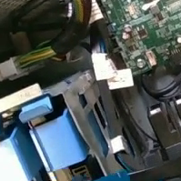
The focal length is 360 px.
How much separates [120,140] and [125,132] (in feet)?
0.11

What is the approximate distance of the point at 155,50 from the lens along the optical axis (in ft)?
1.03

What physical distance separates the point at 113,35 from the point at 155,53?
0.04 metres

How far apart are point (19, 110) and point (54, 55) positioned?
6.8cm

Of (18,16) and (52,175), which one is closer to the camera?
(52,175)

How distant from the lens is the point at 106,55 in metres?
0.27

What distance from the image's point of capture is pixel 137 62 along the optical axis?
31.6 centimetres

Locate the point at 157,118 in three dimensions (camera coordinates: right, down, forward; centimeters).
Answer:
(4.7, 2.0, 24.7)

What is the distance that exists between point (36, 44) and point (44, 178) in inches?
5.42

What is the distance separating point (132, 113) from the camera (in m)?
0.33

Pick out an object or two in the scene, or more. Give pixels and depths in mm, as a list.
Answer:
- disk (25, 144): 207 mm

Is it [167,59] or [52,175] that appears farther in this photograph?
[167,59]

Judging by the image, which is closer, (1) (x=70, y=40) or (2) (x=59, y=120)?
(2) (x=59, y=120)

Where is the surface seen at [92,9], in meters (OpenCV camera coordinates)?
(0.002, -0.060, 0.263)

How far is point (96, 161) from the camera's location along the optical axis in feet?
0.66

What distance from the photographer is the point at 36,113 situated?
0.613 feet

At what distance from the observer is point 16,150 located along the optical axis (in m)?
0.20

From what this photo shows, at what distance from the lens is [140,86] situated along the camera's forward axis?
1.096 feet
